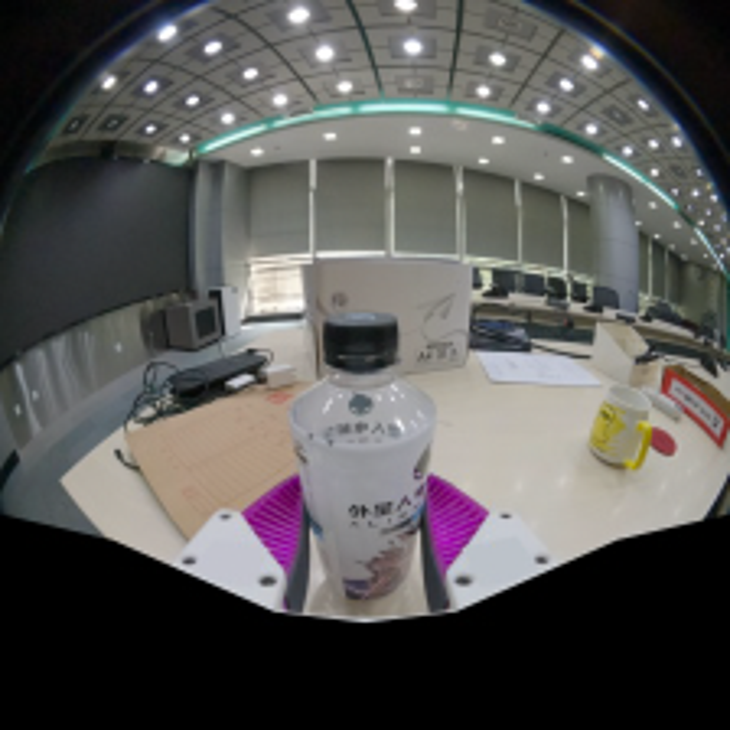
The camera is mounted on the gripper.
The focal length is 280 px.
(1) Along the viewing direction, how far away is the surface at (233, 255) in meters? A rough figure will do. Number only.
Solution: 4.2
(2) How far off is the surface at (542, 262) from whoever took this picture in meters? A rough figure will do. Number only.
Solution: 5.0
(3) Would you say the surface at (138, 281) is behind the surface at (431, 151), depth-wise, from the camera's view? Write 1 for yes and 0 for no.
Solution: 0
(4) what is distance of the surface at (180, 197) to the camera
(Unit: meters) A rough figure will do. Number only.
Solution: 2.9
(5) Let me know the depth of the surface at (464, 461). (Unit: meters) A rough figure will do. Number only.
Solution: 0.3
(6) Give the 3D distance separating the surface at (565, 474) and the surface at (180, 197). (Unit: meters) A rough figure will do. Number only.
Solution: 4.8
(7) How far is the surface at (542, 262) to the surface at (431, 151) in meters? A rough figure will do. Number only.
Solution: 3.3
